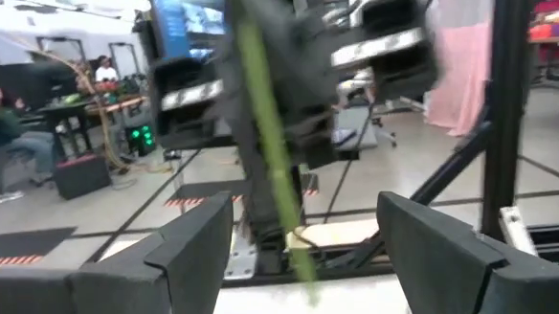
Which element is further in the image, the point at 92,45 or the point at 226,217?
the point at 92,45

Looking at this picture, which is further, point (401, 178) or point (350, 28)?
point (401, 178)

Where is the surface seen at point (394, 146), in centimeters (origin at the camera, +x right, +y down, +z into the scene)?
(142.4, -12.4, 382.0)

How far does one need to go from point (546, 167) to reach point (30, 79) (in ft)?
17.964

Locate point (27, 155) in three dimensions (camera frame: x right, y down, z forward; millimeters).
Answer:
(-3024, -17, 3683)

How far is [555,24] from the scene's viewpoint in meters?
3.837

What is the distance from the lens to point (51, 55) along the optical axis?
412.5cm

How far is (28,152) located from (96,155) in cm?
85.4

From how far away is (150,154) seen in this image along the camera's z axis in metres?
4.826

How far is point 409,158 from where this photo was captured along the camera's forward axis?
340.7 cm

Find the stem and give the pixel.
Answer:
(270, 153)

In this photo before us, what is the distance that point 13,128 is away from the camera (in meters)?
3.564

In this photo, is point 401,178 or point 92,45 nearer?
point 401,178

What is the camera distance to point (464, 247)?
0.216 ft

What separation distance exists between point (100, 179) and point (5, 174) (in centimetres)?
143.6

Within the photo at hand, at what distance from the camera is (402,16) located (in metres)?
0.195

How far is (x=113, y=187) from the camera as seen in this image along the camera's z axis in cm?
371.1

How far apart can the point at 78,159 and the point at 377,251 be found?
12.771 feet
